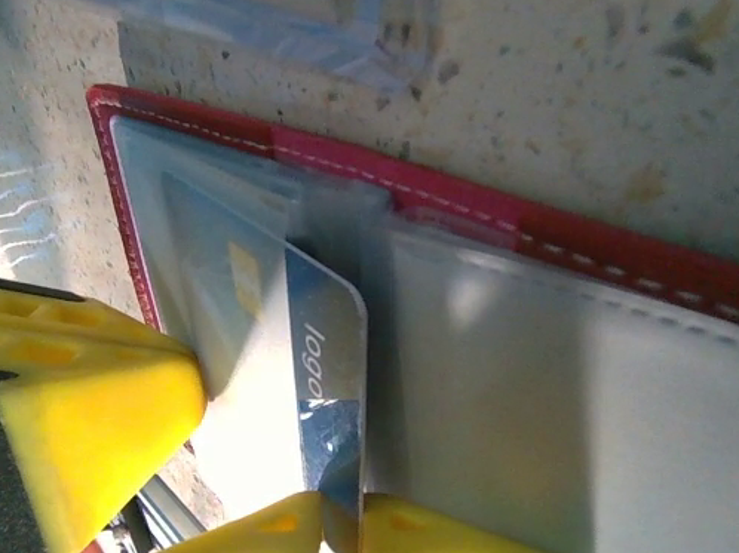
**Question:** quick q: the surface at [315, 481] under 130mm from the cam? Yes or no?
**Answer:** yes

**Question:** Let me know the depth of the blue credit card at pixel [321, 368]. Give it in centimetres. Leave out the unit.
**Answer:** 8.2

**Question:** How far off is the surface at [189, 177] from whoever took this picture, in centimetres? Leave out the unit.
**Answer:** 9.4

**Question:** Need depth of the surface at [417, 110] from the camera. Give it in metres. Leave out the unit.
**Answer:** 0.066

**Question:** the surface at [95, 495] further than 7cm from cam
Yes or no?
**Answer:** yes

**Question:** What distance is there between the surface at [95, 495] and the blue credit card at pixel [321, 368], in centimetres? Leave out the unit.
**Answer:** 5.0

